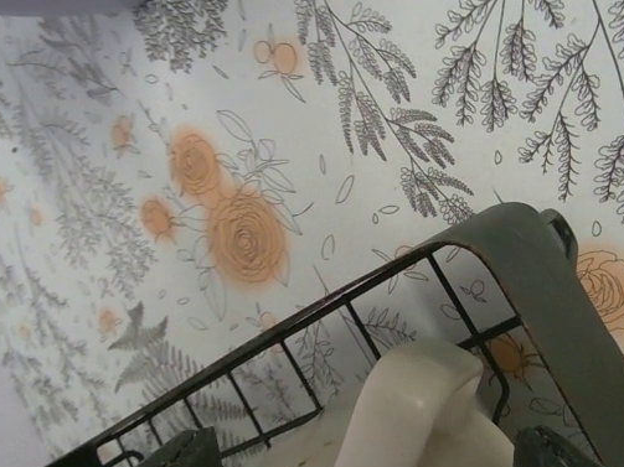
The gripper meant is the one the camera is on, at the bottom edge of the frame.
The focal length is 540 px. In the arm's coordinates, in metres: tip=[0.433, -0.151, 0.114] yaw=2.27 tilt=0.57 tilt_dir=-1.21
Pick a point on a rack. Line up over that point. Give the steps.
Rack: at (553, 311)
Spot straight below the gripper: (422, 403)
Offset right in the picture: about 0.019 m
Offset up in the picture: about 0.015 m
Picture right, in the arm's axes = (cos(yaw), sin(yaw)) = (cos(2.27), sin(2.27)) = (-0.644, 0.765)
Picture up, in the arm's axes = (-sin(yaw), cos(yaw)) = (-0.765, -0.644)
Move = offset right * picture right + offset up * picture up = 0.019 * (-0.644, 0.765) + 0.015 * (-0.765, -0.644) = (-0.024, 0.005) m
Target = tip + move = (0.433, -0.151) + (-0.024, 0.005) = (0.409, -0.146) m
Length of the move = sqrt((-0.024)^2 + 0.005^2) = 0.025 m
Lined up before moving (within 0.02 m)? 0.025 >= 0.02, so no
